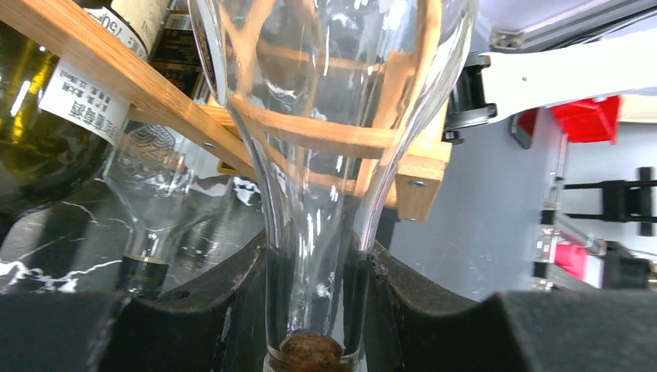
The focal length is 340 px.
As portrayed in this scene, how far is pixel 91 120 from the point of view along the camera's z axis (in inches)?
4.99

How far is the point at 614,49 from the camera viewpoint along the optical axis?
11.61 inches

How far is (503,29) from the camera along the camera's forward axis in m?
0.60

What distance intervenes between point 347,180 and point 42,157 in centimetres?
11.2

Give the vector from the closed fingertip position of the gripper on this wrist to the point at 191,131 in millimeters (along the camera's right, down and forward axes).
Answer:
(-57, -44, 2)

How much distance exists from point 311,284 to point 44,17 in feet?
0.32

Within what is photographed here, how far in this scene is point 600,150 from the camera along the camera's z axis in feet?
6.28

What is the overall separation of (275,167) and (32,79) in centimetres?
8.8

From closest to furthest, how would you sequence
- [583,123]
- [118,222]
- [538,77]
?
[118,222] → [538,77] → [583,123]

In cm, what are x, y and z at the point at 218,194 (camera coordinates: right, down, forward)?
(-10.0, 0.5, 32.4)

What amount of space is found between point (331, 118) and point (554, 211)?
2.450 feet

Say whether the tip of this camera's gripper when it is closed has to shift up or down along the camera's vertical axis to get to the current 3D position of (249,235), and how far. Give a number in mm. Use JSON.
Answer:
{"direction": "down", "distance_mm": 30}

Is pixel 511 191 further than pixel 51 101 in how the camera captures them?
Yes

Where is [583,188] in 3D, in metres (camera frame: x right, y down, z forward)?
(1.405, -0.003, 1.780)

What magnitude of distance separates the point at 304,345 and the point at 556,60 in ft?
1.11

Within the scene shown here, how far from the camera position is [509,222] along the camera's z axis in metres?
0.61

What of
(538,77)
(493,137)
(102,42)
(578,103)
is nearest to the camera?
(102,42)

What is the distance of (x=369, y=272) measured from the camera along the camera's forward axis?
0.10 m

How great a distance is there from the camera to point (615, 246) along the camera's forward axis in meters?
0.81

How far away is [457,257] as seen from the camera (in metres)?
0.52

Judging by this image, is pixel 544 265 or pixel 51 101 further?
pixel 544 265

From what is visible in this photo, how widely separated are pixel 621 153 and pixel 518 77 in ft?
7.02

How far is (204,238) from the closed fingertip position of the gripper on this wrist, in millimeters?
202

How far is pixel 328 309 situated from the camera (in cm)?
10.2

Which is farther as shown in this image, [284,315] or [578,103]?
[578,103]

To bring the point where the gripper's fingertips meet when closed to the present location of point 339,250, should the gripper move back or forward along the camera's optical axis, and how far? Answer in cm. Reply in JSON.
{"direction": "back", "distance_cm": 4.6}

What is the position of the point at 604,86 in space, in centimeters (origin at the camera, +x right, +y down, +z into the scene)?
(25.4, -9.3, 29.8)
